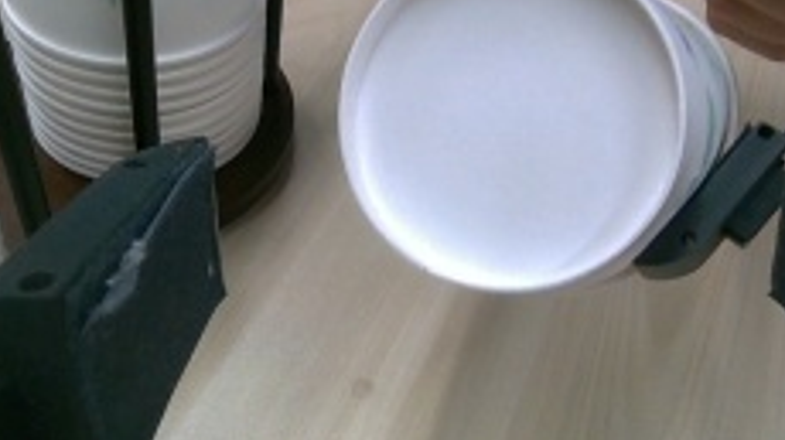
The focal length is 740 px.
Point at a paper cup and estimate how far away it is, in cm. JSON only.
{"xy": [534, 86], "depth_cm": 10.9}
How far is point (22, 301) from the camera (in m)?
0.062
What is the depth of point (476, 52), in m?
0.113
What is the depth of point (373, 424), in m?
0.203
